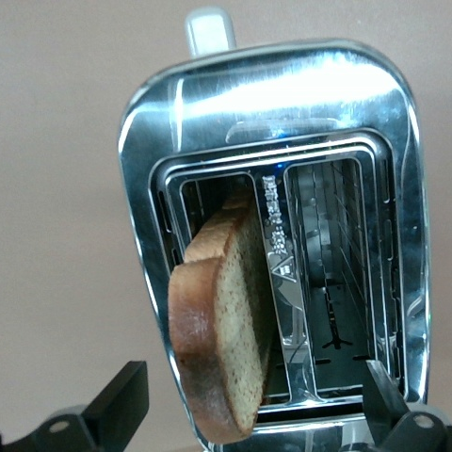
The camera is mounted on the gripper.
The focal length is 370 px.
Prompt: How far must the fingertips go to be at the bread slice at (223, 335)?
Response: 0.022m

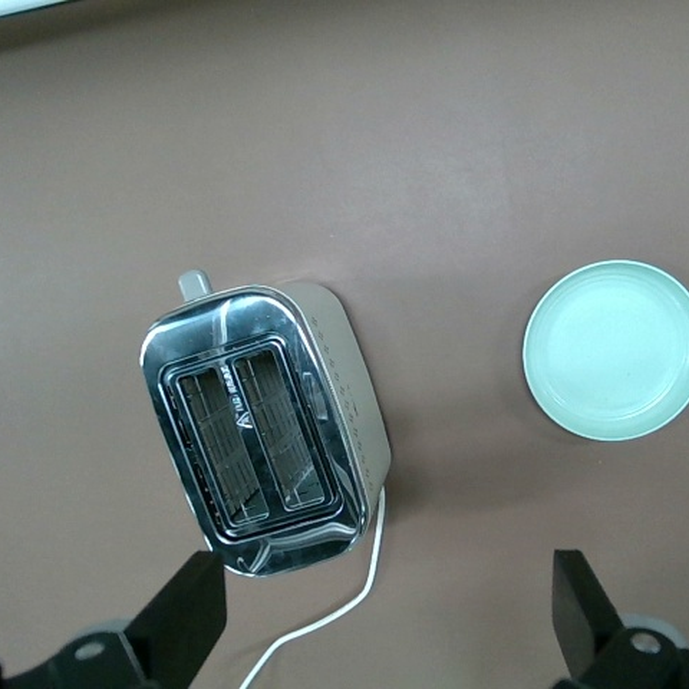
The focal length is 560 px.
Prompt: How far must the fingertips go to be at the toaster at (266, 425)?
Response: 0.341m

